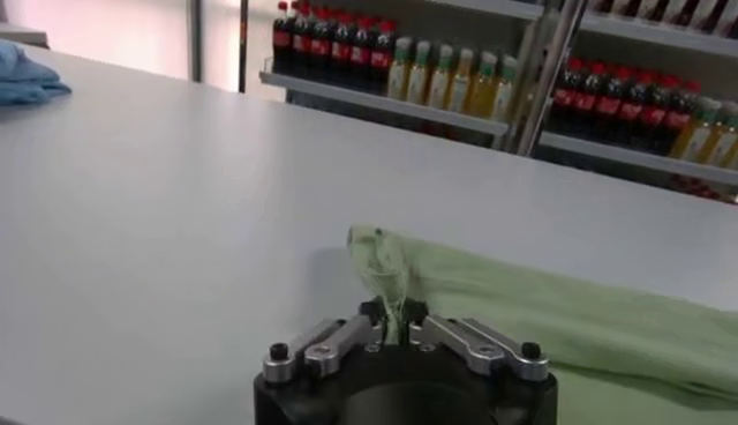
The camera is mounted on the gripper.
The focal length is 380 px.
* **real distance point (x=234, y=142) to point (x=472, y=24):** 1.288 metres.
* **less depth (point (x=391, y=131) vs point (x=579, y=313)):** Point (x=579, y=313).
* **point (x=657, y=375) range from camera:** 0.216 metres.
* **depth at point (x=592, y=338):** 0.221 metres.
